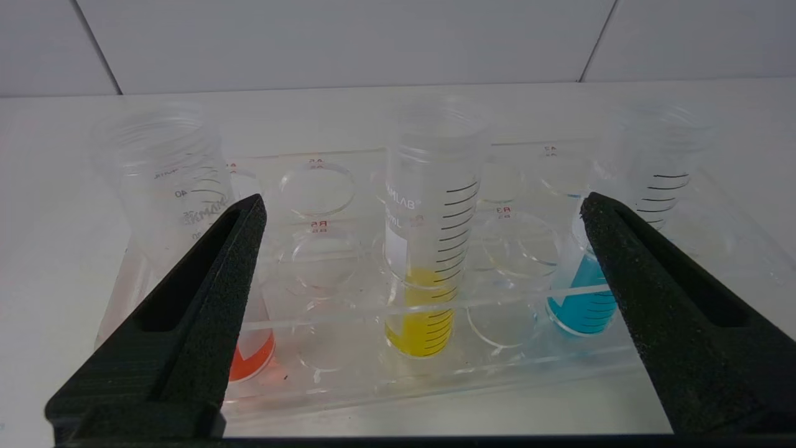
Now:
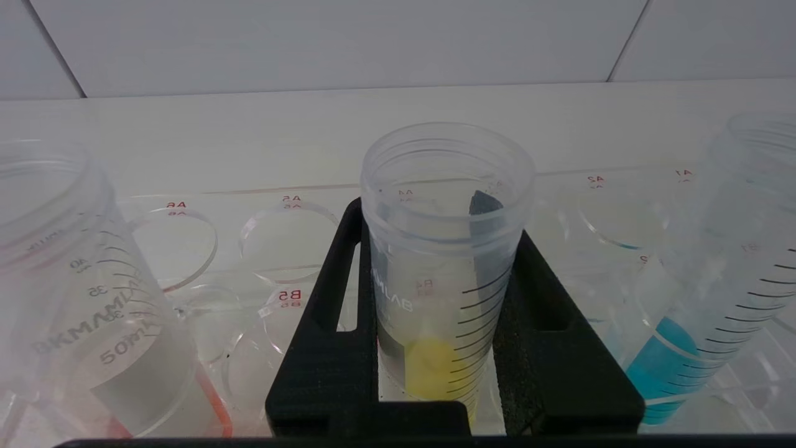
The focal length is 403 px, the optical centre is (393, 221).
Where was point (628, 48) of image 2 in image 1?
[594, 52]
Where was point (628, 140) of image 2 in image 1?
[592, 130]
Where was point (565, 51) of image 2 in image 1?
[540, 55]
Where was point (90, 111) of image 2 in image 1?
[129, 106]
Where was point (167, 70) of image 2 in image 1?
[195, 70]
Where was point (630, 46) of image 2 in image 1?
[597, 51]
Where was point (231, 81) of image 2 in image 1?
[249, 80]
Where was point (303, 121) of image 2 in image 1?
[313, 114]
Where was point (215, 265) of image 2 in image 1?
hidden
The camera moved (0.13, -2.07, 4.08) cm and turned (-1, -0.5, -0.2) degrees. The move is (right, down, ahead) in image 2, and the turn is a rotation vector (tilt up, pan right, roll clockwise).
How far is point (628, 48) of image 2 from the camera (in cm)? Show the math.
In image 1: (594, 52)
Lens distortion: small
Without the rotation = (594, 52) rotated by (1, 0.5, 0.2) degrees = (601, 44)
Disparity in x = 601 - 628 = -27 px
Pixels from centre = 601 - 393 = 208 px
Depth = (focal length × move right - pixels from centre × move ahead) / disparity = (403 × 0.13 - 208 × 4.08) / (-27) = (52.39 - 848.64) / (-27) = -796.25 / (-27) = 29.5 cm
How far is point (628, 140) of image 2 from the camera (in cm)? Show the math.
In image 1: (592, 130)
Lens distortion: small
Without the rotation = (592, 130) rotated by (1, 0.5, 0.2) degrees = (598, 123)
Disparity in x = 598 - 628 = -30 px
Pixels from centre = 598 - 393 = 205 px
Depth = (focal length × move right - pixels from centre × move ahead) / disparity = (403 × 0.13 - 205 × 4.08) / (-30) = (52.39 - 836.4) / (-30) = -784.01 / (-30) = 26.1 cm
